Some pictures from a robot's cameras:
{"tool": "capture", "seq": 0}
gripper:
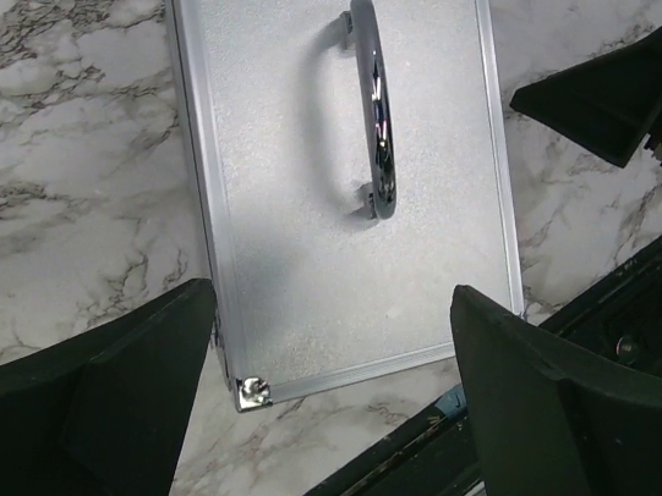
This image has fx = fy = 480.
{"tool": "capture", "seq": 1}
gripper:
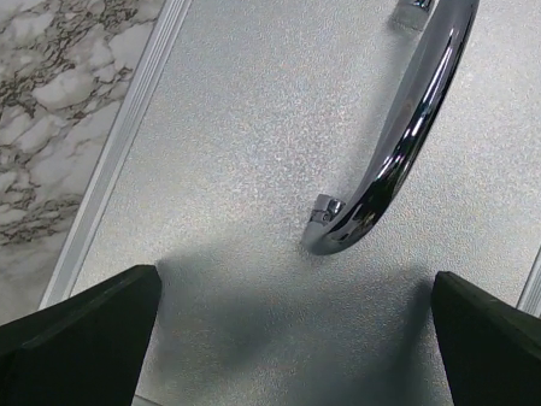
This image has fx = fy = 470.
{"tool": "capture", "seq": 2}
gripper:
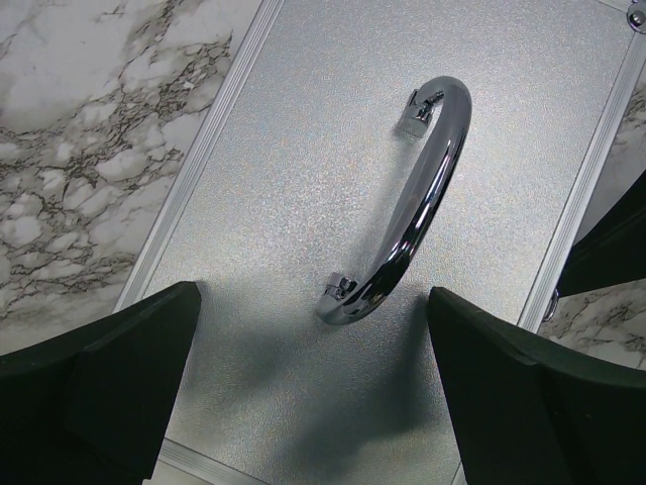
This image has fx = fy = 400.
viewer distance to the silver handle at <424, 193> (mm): 112
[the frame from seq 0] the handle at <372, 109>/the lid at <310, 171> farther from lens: lid
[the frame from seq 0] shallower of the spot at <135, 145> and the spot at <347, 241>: spot at <347, 241>
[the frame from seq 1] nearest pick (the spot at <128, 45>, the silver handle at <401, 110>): silver handle at <401, 110>
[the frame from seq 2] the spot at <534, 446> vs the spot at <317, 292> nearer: spot at <534, 446>
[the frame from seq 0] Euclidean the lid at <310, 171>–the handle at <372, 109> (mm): 47
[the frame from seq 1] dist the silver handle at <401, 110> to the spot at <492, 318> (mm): 52
